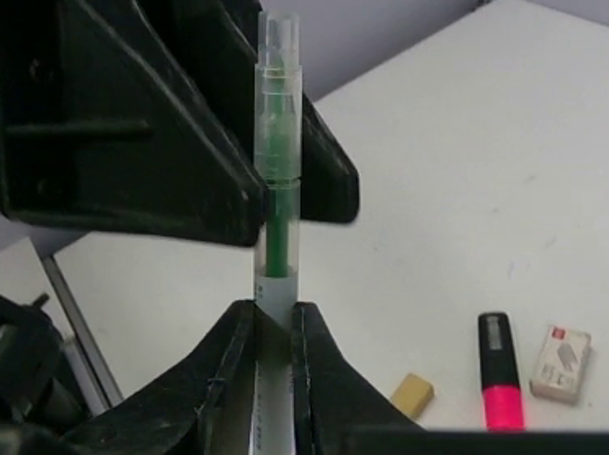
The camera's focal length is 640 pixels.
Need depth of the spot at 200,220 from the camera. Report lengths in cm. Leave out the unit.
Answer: 13.4
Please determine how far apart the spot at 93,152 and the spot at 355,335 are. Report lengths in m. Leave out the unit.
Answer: 0.412
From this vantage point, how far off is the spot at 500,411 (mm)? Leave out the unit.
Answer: 447
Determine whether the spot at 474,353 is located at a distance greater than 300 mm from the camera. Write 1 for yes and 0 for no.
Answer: 1
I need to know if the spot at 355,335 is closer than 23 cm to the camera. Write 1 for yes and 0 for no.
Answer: 0
